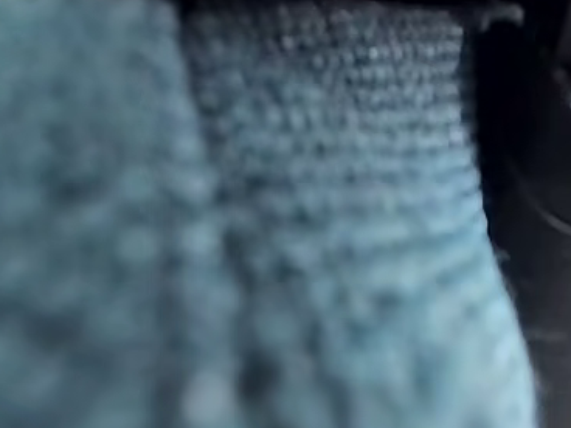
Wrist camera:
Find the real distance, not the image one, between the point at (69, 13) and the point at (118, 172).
Best guess: 1.7 cm.
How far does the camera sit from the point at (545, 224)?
The camera is 4.2 cm from the point at (545, 224).
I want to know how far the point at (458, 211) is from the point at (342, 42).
2.1 cm
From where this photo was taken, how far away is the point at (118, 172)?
Around 4.5 cm.
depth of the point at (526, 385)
About 4.6 cm.
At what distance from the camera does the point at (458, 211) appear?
Its depth is about 4.6 cm.
